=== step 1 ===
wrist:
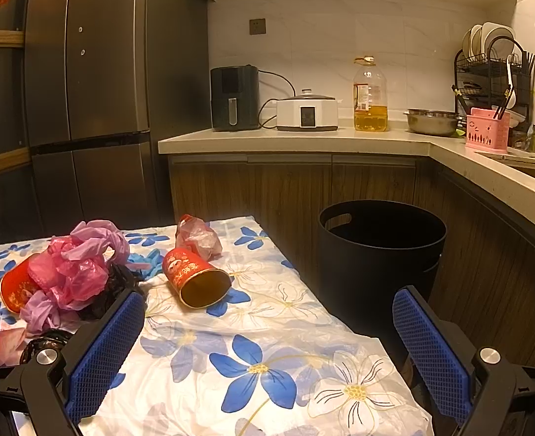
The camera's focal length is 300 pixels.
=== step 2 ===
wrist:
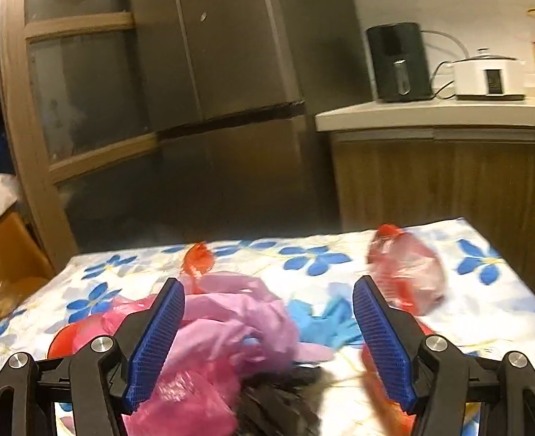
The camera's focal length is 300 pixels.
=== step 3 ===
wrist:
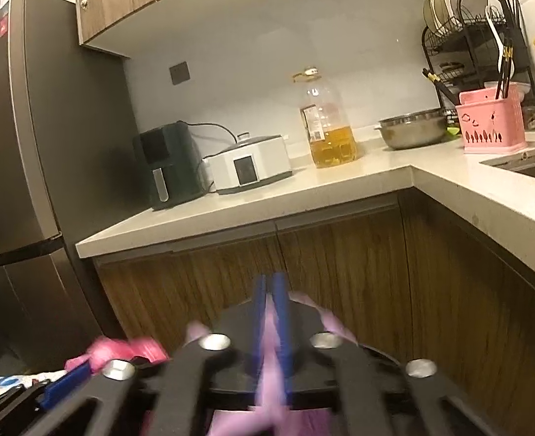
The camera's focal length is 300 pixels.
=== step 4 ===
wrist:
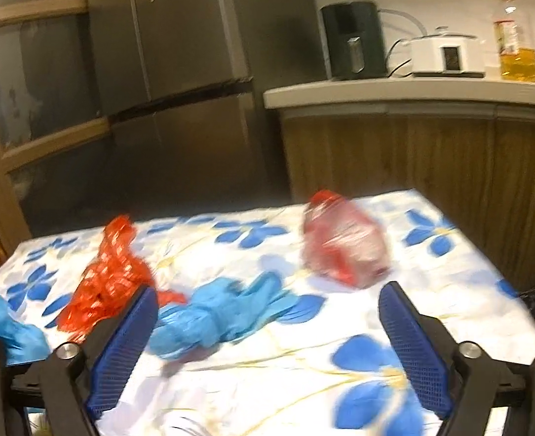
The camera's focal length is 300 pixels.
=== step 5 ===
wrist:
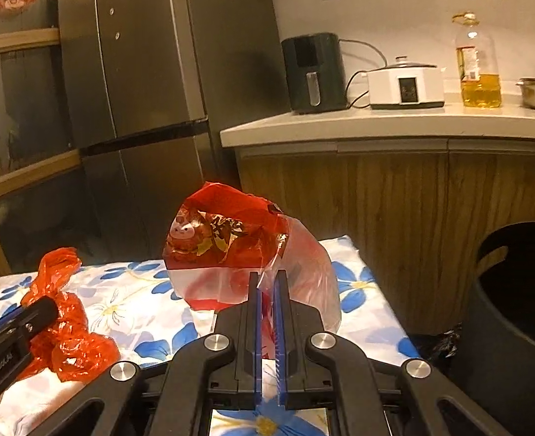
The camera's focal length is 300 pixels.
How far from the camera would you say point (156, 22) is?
69.2 centimeters

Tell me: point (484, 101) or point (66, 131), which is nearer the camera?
Point (484, 101)

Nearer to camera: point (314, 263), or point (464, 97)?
Point (314, 263)

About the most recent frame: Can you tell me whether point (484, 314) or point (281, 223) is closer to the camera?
Point (281, 223)

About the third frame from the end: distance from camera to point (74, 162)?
87.9 centimeters

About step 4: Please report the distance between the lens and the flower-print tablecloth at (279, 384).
17.1 centimeters

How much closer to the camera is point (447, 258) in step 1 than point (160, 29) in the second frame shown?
17.8 centimeters

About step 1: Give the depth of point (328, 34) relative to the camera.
130.9 centimeters

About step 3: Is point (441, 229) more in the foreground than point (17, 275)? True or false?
True

